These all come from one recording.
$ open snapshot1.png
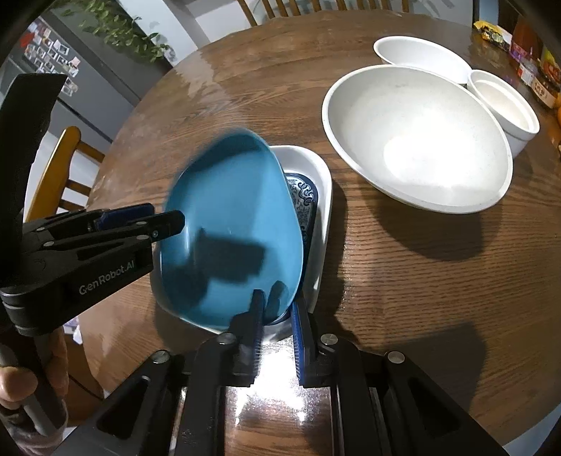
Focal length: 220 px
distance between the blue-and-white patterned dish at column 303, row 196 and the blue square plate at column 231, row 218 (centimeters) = 6
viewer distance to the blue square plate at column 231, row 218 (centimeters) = 16
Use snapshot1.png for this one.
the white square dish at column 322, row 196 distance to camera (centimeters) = 15
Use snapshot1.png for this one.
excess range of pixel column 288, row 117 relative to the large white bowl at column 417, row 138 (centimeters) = 6
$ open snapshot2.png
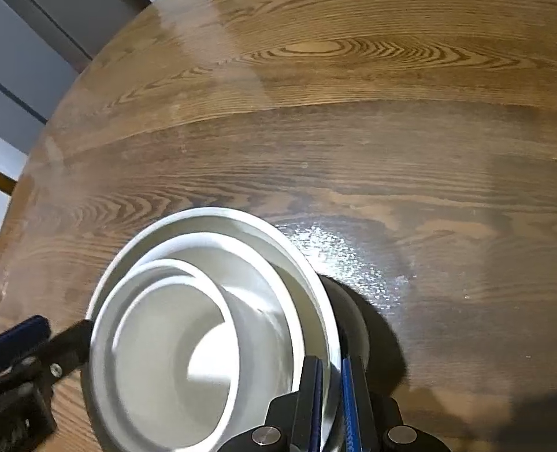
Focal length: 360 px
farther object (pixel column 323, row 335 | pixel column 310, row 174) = pixel column 310, row 174
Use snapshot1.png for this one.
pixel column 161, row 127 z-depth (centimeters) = 31
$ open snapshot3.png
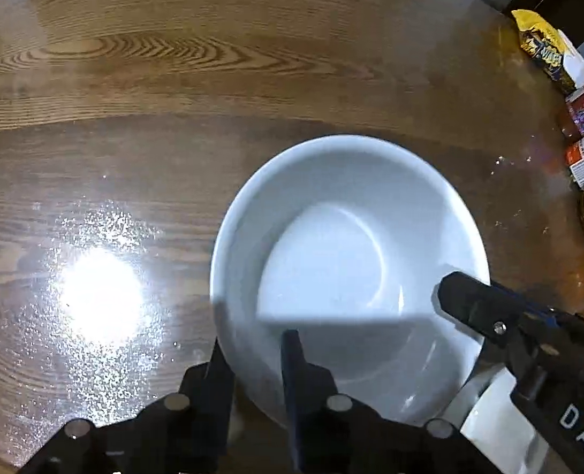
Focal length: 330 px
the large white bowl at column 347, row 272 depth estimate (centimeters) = 15
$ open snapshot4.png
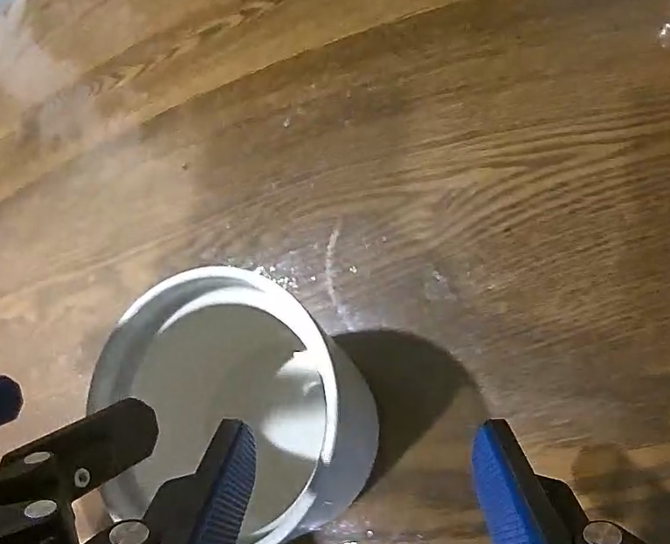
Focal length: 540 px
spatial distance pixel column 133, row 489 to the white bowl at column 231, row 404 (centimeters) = 6
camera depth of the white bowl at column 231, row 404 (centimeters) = 20
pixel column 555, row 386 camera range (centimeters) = 16
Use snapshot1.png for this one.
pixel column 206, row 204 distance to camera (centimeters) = 17
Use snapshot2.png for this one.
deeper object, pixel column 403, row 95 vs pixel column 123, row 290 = pixel column 403, row 95
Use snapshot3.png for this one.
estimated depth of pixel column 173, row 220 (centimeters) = 15
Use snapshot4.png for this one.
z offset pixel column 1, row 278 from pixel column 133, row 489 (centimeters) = 14
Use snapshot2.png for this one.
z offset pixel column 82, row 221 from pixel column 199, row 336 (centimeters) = 16
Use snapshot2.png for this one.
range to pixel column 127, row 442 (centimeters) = 13
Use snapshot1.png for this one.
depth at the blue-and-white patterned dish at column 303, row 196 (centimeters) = 16
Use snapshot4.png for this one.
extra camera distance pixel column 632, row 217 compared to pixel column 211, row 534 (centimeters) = 9
